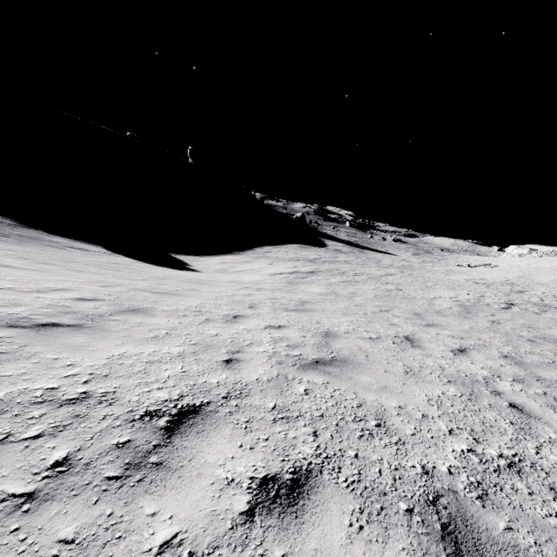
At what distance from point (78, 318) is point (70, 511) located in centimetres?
393

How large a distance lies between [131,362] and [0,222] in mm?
23042

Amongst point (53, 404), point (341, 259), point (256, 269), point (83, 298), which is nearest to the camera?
point (53, 404)

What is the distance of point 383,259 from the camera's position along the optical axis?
1836 inches

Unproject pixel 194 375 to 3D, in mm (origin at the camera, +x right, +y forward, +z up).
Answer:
(-990, 3283, -1144)

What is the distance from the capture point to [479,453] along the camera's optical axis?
9.03 ft

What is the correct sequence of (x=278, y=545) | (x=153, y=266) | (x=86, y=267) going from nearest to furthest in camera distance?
1. (x=278, y=545)
2. (x=86, y=267)
3. (x=153, y=266)

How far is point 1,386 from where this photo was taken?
256 cm

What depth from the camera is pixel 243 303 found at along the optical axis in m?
8.45

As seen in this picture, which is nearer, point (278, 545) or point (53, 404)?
point (278, 545)

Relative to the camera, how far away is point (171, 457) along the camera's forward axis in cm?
205

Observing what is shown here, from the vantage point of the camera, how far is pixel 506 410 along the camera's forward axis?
3.83m

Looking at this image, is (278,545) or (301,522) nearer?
(278,545)

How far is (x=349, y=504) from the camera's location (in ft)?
6.32

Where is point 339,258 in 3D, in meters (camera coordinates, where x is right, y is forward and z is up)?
(7.95, 36.09, 2.54)

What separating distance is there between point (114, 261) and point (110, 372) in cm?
1488

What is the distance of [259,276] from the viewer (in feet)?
64.6

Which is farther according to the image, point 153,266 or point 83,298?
point 153,266

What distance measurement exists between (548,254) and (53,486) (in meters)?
69.5

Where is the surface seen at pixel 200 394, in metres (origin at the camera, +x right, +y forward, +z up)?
(-0.81, 2.89, -1.21)

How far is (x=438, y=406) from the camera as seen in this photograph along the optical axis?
3566mm

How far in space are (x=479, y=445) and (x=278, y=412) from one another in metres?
2.14

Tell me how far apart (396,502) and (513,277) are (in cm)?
3921
